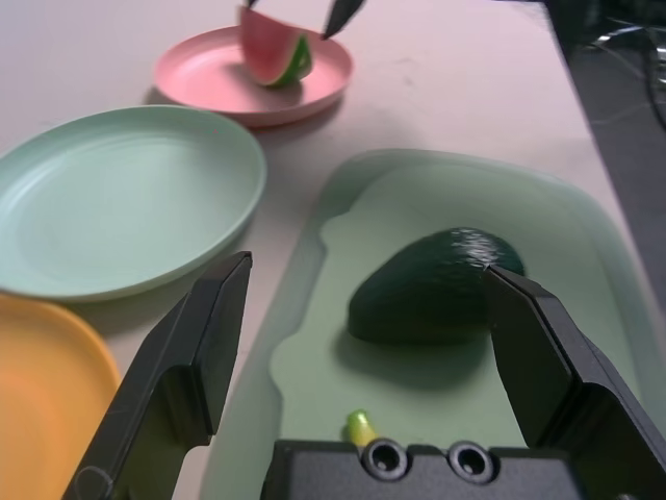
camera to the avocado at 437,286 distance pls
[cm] I'd say 19.8 cm.
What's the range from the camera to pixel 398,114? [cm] Estimated at 40.4 cm.
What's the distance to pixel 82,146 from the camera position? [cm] 32.8 cm, roughly.
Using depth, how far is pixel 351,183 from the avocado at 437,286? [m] My estimate is 0.155 m.
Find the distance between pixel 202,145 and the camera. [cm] Looks like 34.7 cm.
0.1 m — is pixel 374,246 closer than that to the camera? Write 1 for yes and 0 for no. 0
